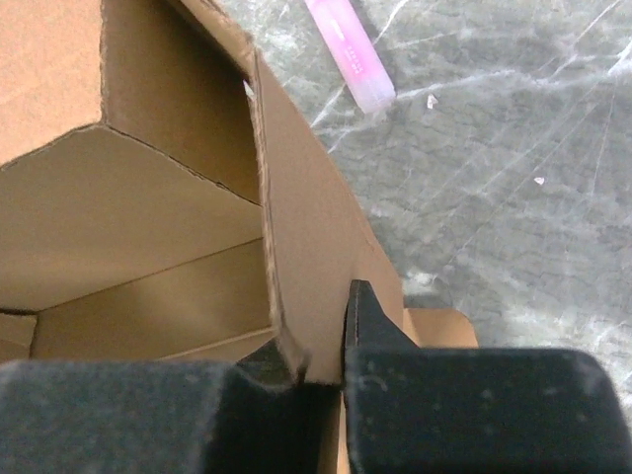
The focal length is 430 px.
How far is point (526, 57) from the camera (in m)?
0.24
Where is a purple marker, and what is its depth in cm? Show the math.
Pixel: (340, 29)
Opposite edges: (334, 59), (370, 41)
Size in pixels = √((370 − 334)² + (59 − 41)²) = 40 px
True size ≈ 2.3 cm
Distance = focal length × true size / size in pixels = 430 × 2.3 / 40 = 24.7 cm
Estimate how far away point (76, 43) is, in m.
0.11
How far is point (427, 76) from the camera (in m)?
0.25
